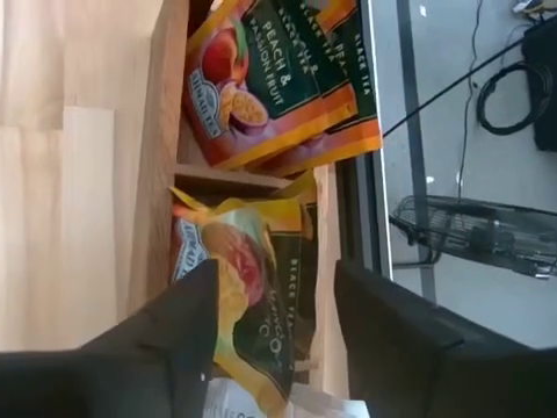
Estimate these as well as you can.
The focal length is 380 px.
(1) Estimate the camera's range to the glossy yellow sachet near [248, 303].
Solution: 4.9 inches
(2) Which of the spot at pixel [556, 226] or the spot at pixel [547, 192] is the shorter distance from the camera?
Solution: the spot at pixel [556, 226]
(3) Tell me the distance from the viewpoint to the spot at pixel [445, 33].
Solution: 64.3 inches
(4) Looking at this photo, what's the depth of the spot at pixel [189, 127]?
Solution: 7.4 inches
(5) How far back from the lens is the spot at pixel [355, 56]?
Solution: 5.8 inches
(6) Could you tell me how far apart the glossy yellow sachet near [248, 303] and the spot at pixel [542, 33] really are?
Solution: 85.2 inches
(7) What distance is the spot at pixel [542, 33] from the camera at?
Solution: 69.2 inches
